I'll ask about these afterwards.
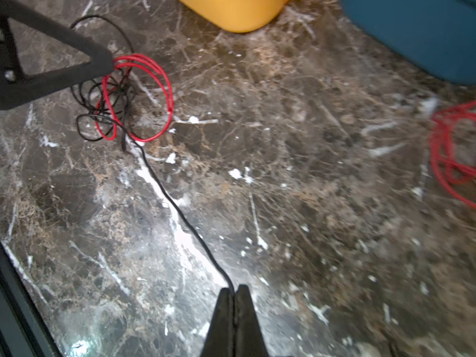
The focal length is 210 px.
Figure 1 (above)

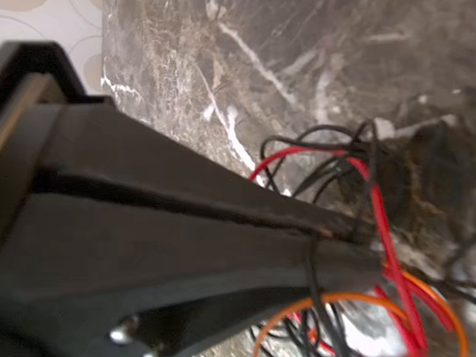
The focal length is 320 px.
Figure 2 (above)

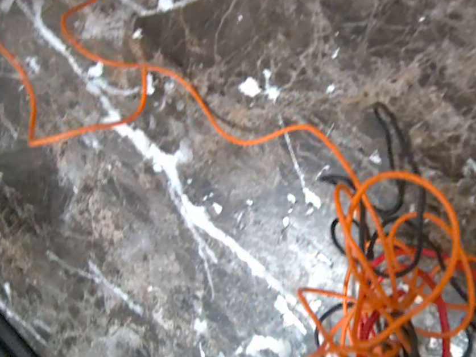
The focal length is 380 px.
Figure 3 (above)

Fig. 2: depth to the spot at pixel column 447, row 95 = 83 mm
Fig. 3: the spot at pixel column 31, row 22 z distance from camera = 273 mm
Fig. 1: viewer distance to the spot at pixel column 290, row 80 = 178 mm
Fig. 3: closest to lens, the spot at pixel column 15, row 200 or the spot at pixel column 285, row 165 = the spot at pixel column 285, row 165
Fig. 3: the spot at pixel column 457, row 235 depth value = 111 mm
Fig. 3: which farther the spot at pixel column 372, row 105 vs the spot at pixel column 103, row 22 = the spot at pixel column 103, row 22
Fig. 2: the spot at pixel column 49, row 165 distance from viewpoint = 71 mm
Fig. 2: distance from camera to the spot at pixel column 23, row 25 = 476 mm
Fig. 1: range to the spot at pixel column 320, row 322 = 144 mm
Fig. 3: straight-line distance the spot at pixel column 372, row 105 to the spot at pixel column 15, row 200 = 247 mm
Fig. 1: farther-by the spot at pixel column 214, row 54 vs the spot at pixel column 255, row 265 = 40 mm
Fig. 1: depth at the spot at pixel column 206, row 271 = 167 mm
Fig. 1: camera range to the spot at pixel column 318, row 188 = 158 mm
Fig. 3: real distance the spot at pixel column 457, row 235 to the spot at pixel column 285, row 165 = 82 mm
